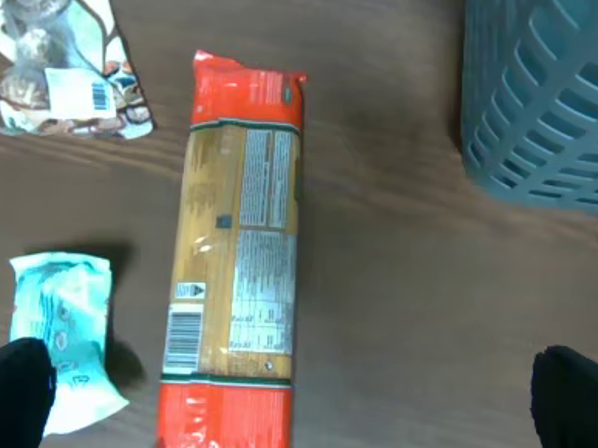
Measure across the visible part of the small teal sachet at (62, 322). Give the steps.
True span ≈ 11.5 cm
Opposite edges: (53, 252), (76, 430)
Span in the image = √((76 - 53)² + (430 - 252)²) = 179 px
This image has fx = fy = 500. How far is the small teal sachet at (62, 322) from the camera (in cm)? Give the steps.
Distance from the camera = focal length × true span / span in the image = 500 × 11.5 / 179 = 32.1 cm
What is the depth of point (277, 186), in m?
0.361
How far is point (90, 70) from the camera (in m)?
0.407
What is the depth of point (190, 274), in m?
0.342
